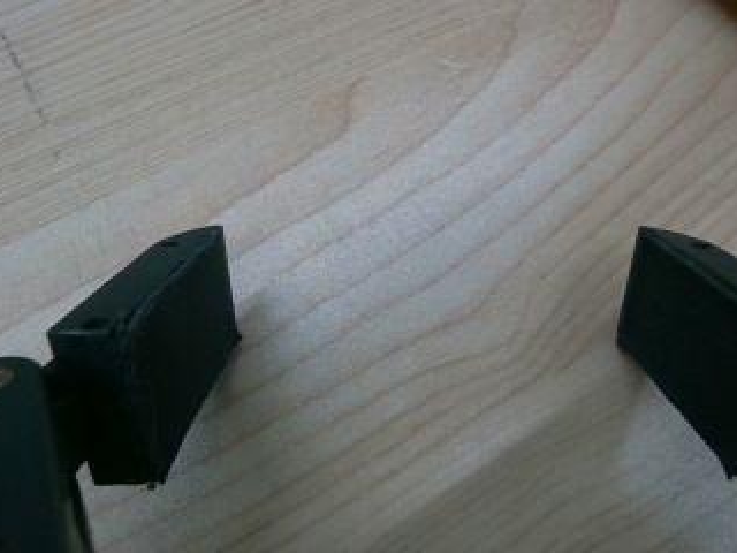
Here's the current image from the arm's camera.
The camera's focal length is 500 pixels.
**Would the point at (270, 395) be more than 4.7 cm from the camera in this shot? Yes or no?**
yes

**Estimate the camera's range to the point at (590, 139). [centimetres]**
13.0 cm

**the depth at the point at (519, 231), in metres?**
0.119 m

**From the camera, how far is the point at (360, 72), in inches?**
5.5 in

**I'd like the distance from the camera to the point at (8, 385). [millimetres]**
65 mm

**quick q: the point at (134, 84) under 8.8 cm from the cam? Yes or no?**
no

